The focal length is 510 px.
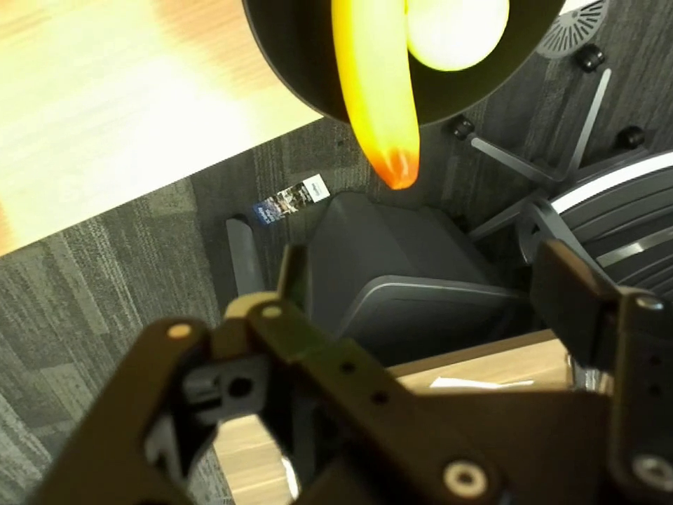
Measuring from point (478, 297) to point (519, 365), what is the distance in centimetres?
28.0

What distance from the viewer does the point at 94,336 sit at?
1648mm

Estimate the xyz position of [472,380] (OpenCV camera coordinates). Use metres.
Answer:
(0.269, 0.254, 1.012)

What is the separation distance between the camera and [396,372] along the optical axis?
955 mm

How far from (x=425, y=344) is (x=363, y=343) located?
185 millimetres

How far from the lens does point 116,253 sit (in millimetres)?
1452

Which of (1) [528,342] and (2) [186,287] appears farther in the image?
(2) [186,287]

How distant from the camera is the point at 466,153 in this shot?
4.940 ft

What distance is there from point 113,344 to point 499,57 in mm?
1666

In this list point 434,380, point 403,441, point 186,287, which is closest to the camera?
point 403,441

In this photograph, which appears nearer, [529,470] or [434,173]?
[529,470]

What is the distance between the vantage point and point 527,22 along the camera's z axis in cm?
29.5

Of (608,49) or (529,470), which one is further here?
(608,49)

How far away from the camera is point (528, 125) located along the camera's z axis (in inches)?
58.49

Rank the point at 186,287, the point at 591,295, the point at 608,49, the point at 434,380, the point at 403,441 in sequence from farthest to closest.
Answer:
the point at 186,287 > the point at 608,49 > the point at 434,380 > the point at 591,295 > the point at 403,441

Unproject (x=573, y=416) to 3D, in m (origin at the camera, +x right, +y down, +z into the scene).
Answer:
(0.040, 0.028, 0.086)

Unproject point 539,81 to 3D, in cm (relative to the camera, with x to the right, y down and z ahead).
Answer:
(55.3, -46.8, 138.9)

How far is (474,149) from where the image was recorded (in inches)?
59.05

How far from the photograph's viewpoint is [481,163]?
5.079 ft

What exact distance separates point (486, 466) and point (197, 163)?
0.32m

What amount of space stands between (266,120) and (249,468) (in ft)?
2.79

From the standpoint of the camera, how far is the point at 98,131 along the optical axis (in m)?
0.32

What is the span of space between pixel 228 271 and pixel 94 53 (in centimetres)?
133.6
